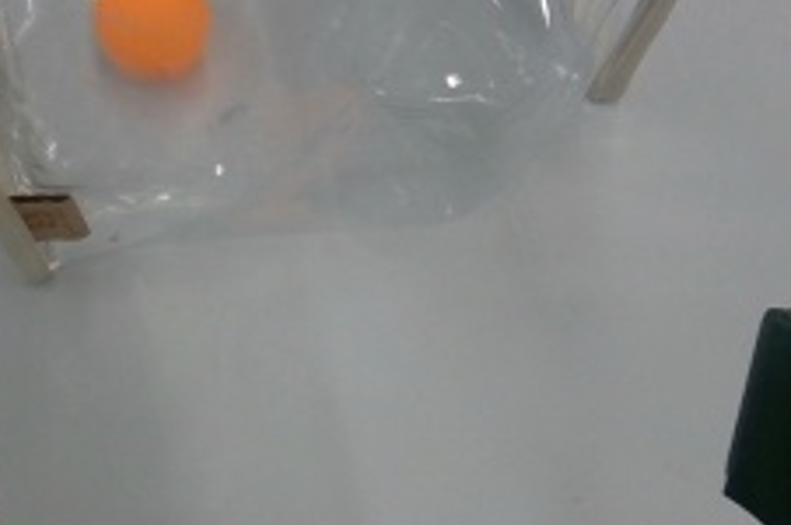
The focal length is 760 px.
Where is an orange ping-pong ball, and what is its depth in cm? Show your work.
Position in the image: (155, 15)
Edge pixels: (96, 17), (208, 17)
Span in pixels = 208 - 96 = 112 px
Actual span ≈ 4.1 cm
Depth = focal length * actual span / span in pixels = 760 * 4.1 / 112 = 27.8 cm
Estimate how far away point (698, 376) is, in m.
0.271
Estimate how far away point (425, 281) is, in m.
0.276
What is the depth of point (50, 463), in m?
0.264
